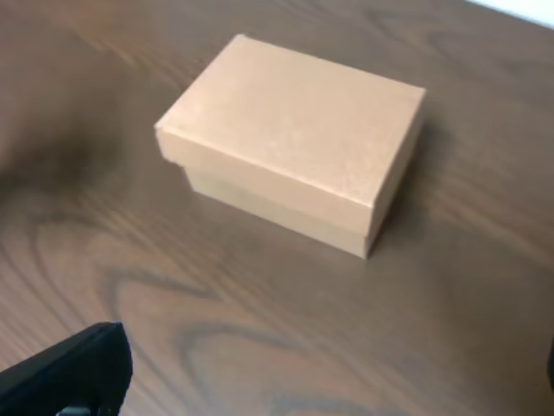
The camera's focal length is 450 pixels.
Between pixel (54, 45) and pixel (196, 134), the one lying at greater depth is pixel (54, 45).
In this image, the depth of pixel (421, 13) is roughly 58.5 centimetres.
From the lens, pixel (506, 329) is about 35.5 centimetres away.
Measured from the camera, pixel (253, 69) is 40.8 centimetres away.
Of pixel (515, 71) and pixel (531, 160), the camera is farther from pixel (515, 71).
